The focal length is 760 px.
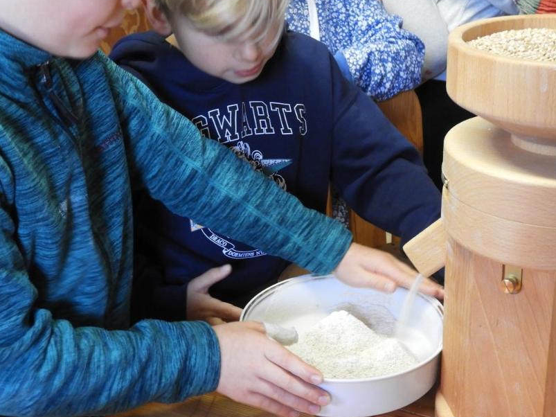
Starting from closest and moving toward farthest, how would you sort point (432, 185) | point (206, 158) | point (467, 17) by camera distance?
point (206, 158)
point (432, 185)
point (467, 17)

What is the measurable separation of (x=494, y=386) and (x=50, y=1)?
1.70ft

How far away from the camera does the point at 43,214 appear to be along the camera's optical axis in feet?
2.28

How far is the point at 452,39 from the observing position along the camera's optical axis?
62cm

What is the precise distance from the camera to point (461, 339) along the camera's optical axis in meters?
0.70

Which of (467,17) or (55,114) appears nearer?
(55,114)

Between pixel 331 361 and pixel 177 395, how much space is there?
0.18 m

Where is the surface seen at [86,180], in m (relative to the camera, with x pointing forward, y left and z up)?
(0.78, 0.20, 0.03)

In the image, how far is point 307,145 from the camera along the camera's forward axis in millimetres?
1137

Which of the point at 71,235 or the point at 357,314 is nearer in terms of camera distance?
the point at 71,235

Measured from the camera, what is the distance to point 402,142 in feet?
3.79

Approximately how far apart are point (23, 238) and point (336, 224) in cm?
40

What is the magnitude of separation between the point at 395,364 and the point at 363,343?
0.18 ft

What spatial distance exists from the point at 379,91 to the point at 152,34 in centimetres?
48

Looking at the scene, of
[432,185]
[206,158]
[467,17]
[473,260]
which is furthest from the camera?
[467,17]

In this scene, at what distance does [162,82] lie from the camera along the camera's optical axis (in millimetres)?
1044

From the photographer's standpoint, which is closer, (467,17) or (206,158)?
(206,158)

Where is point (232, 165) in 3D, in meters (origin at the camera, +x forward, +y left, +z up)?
(0.94, 0.06, 0.05)

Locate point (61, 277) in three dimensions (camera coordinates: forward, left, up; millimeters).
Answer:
(764, 214, -68)

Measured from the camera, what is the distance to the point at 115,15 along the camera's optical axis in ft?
2.32

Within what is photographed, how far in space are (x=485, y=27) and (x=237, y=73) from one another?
42 cm

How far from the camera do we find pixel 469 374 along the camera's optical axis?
0.70m

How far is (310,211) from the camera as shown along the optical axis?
962 mm
